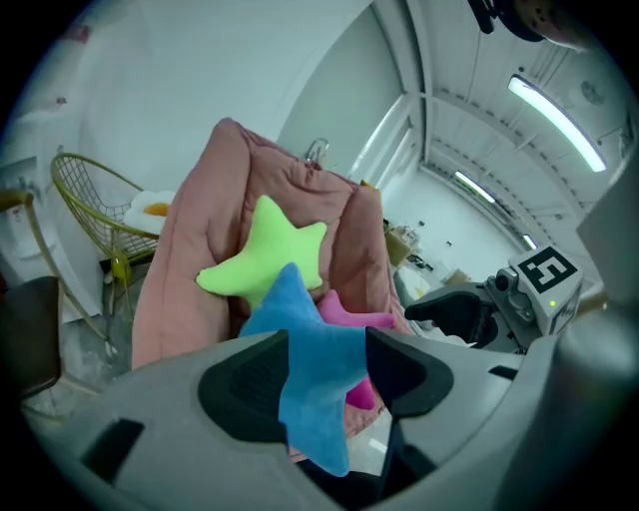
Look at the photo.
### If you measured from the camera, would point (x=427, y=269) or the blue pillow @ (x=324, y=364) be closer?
The blue pillow @ (x=324, y=364)

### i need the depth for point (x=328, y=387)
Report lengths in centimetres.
~13.5 centimetres

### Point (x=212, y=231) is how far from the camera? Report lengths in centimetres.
~27.4 centimetres

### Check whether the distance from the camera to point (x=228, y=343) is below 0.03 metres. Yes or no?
No

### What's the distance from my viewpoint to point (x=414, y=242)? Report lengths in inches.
~109.3 inches

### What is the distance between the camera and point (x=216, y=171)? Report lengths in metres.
~0.265 metres

